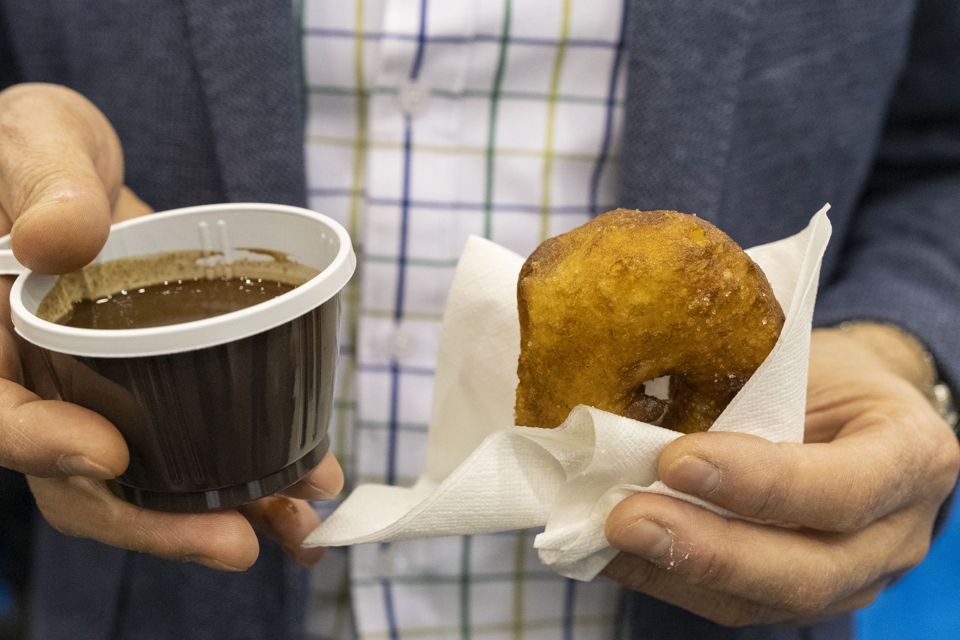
camera-nearest of the white plastic lid and the black plastic cup:
the black plastic cup
camera depth of the fried dough pastry:
0.249 metres
object width the black plastic cup:
0.080 metres
the fried dough pastry_width:
0.068 metres
physical length of the hot chocolate at (170, 288):
0.078 metres
